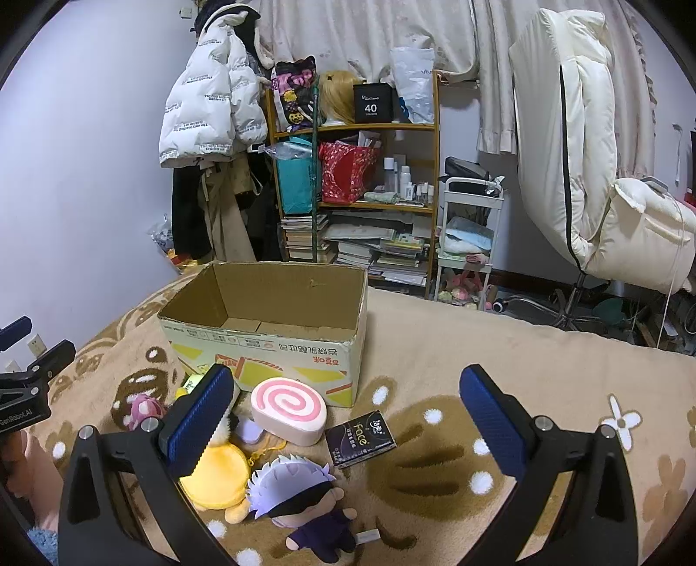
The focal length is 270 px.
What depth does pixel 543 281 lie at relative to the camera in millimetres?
1125

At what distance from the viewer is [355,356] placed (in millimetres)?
269

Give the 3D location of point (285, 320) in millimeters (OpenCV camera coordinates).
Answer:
(-98, 51, 423)

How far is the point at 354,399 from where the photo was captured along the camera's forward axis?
0.297 metres

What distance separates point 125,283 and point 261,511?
4.405 ft

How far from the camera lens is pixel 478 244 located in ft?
2.779

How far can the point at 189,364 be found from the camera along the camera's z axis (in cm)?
30.8

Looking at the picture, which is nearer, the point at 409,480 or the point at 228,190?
the point at 409,480

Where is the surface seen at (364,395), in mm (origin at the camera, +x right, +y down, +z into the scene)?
(22, 132, 314)

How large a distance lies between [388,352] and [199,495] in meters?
0.304

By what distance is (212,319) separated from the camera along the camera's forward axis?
39.7cm

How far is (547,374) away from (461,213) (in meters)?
0.851

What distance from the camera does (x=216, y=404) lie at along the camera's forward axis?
0.277ft

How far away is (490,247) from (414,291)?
429mm

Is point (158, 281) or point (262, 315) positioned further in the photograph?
point (158, 281)

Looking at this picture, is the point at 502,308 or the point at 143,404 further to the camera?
the point at 502,308

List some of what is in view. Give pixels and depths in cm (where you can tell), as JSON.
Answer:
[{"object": "white-haired doll", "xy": [300, 492], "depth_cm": 17.8}, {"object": "white cart", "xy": [470, 235], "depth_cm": 88.2}, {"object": "yellow plush", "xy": [217, 479], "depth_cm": 18.5}, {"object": "cluttered shelf", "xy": [356, 191], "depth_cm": 105.2}, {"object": "pink swirl roll cushion", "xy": [289, 409], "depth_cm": 24.5}, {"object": "cream chair", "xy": [609, 183]}]

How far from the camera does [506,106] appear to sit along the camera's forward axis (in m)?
0.696
